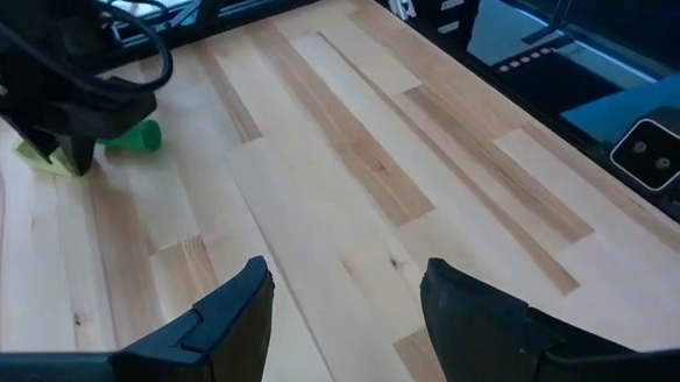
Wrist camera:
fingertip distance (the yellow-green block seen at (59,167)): 34.5 cm
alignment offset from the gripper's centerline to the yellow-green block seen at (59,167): 24.4 cm to the left, 2.2 cm down
